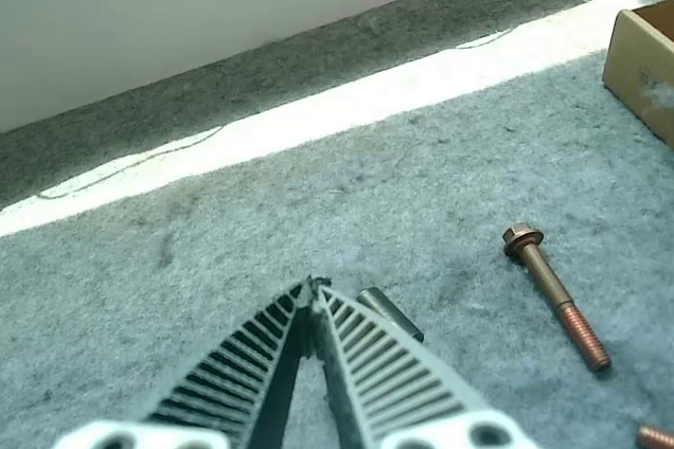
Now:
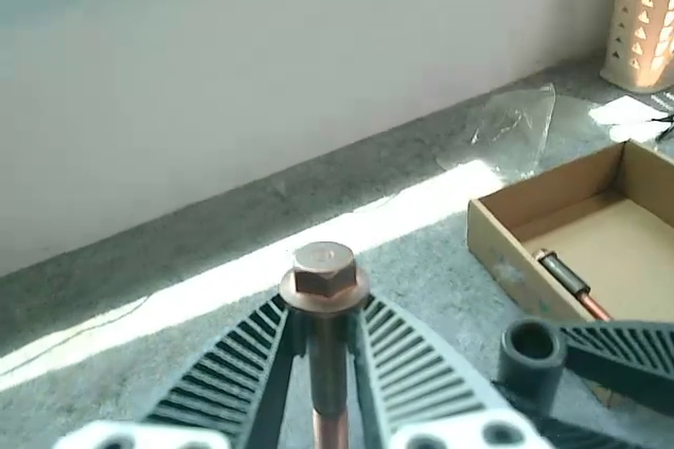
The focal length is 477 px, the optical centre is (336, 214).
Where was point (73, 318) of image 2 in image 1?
[146, 143]
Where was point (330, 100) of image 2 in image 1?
out of view
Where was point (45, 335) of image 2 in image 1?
[118, 157]
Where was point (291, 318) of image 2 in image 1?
on the gripper
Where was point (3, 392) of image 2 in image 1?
[75, 205]
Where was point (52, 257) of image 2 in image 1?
[128, 90]
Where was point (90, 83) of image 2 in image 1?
out of view
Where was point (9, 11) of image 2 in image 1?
out of view
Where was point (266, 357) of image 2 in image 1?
on the gripper
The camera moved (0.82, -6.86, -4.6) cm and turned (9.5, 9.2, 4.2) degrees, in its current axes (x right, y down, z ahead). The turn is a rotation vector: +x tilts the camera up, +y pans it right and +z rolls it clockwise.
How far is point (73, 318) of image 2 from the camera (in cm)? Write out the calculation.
Same point in image 1: (146, 143)
Lens distortion: small
Without the rotation = (146, 143) rotated by (-9.5, -9.2, -4.2) degrees = (50, 238)
Parallax in y = 238 - 318 = -80 px
Pixels from centre = 238 - 214 = 24 px
Depth = (focal length * move down - pixels from centre * move ahead) / parallax = (477 * (-6.86) - 24 * (-4.6)) / (-80) = (-3272.22 - (-110.4)) / (-80) = -3161.82 / (-80) = 39.5 cm
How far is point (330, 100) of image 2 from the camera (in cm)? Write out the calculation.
Same point in image 1: out of view, so can't triangulate
Estimated depth: about 50.0 cm
